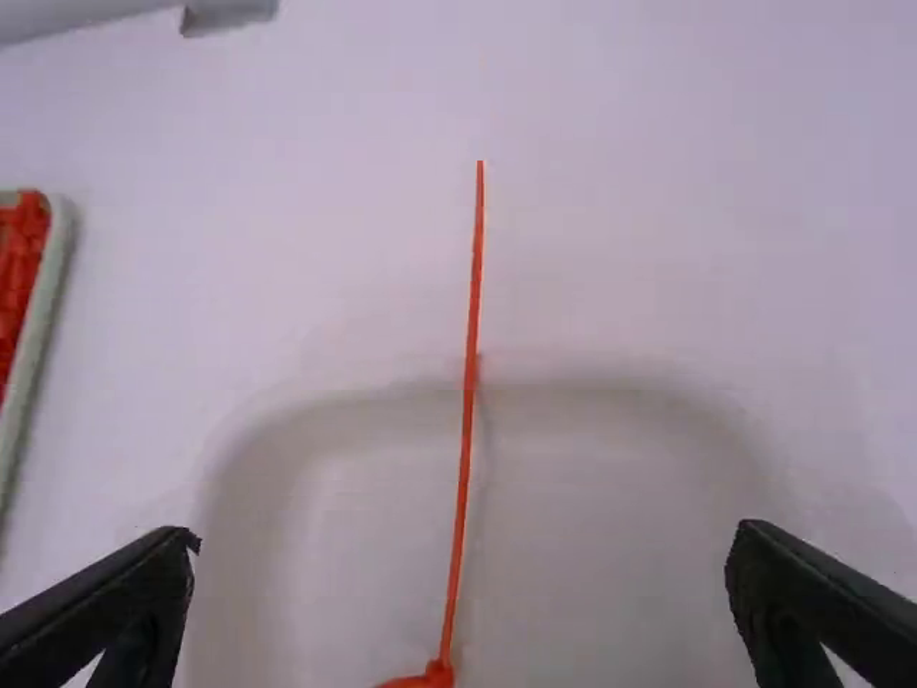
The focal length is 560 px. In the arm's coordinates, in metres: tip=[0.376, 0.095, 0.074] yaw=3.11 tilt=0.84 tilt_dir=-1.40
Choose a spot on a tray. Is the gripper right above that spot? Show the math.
Tray: pixel (40, 323)
Going straight down, the gripper lands at: (536, 559)
Offset right in the image ≈ -0.235 m
Offset up in the image ≈ 0.109 m
Image right, in the arm's axes = (cos(yaw), sin(yaw)) = (cos(3.11), sin(3.11)) = (-1.000, 0.032)
Image up, in the arm's axes = (-sin(yaw), cos(yaw)) = (-0.032, -1.000)
Move = offset right * image right + offset up * image up = -0.235 * (-1.000, 0.032) + 0.109 * (-0.032, -1.000) = (0.232, -0.117) m
Target = tip + move = (0.376, 0.095) + (0.232, -0.117) = (0.608, -0.022) m
Length of the move = sqrt(0.232^2 + (-0.117)^2) = 0.260 m
Lined up (within 0.02 m)? 0.260 >= 0.02, so no
